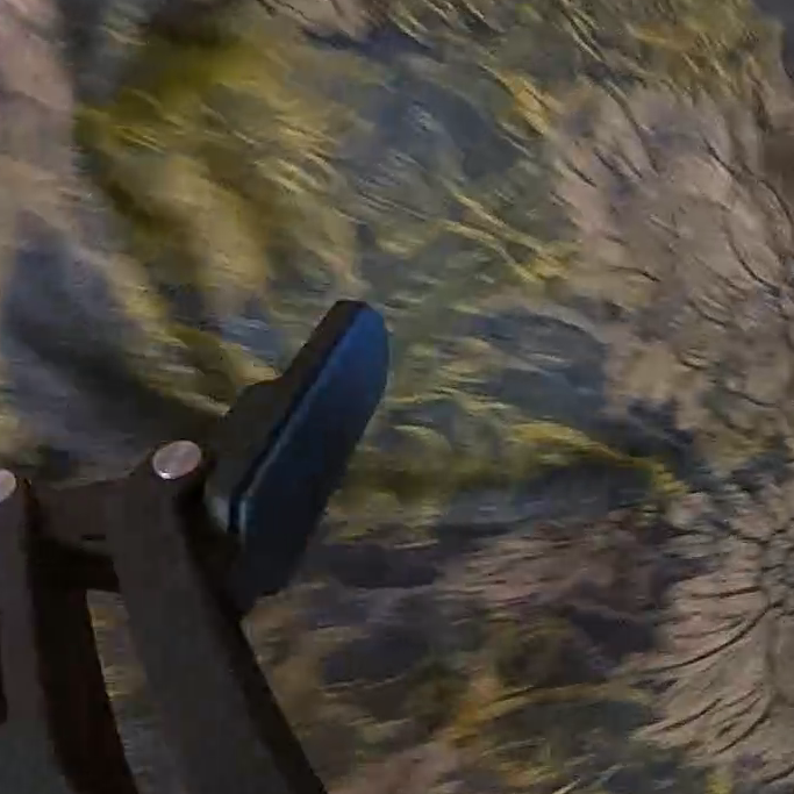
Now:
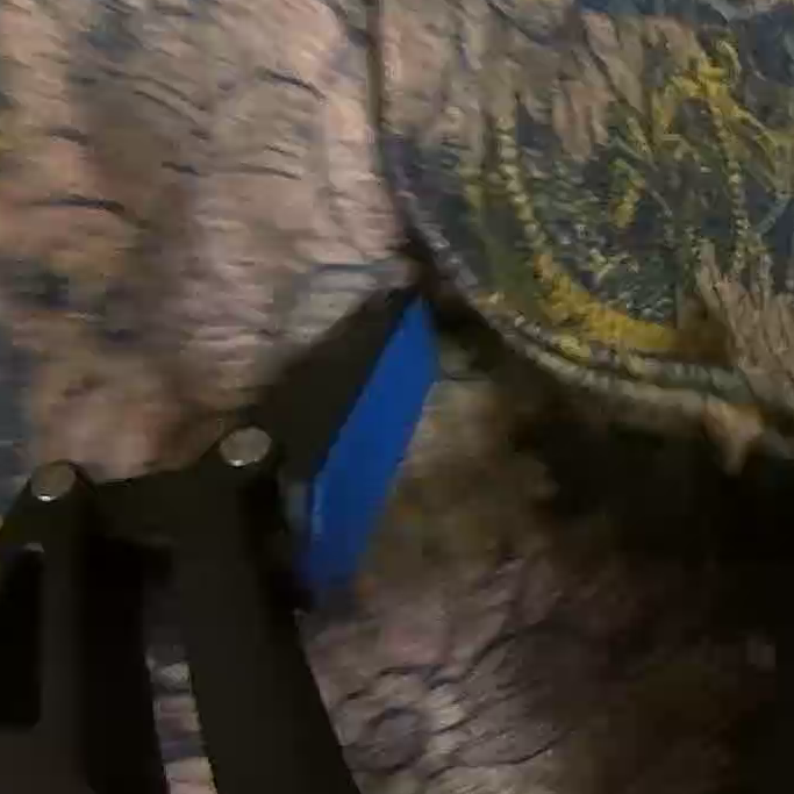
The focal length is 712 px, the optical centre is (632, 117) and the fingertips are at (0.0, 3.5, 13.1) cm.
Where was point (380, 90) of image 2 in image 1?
[754, 204]
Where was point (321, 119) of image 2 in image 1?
[729, 220]
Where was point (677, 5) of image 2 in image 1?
out of view
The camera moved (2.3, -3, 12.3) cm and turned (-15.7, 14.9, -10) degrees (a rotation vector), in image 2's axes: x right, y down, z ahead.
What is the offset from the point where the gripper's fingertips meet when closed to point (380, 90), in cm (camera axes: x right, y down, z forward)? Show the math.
Same point in image 1: (754, 204)
Lens distortion: too large to triangulate
Estimated depth ≈ 12.0 cm
Right of the camera ≈ -4.4 cm
Down from the camera ≈ -0.5 cm
Offset = (right, down, depth) - fingertips = (-4.4, -0.5, 12.0) - (0.0, 3.5, 13.1) = (-4.4, -4.0, -1.1) cm
If I closed now, would that point be between the fingertips? no
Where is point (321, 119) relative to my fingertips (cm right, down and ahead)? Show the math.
Same point in image 1: (729, 220)
Lens distortion: too large to triangulate
Estimated depth ≈ 11.2 cm
Right of the camera ≈ -5.2 cm
Down from the camera ≈ 0.0 cm
Offset = (right, down, depth) - fingertips = (-5.2, 0.0, 11.2) - (0.0, 3.5, 13.1) = (-5.2, -3.5, -1.9) cm
If I closed now, would that point be between the fingertips? no
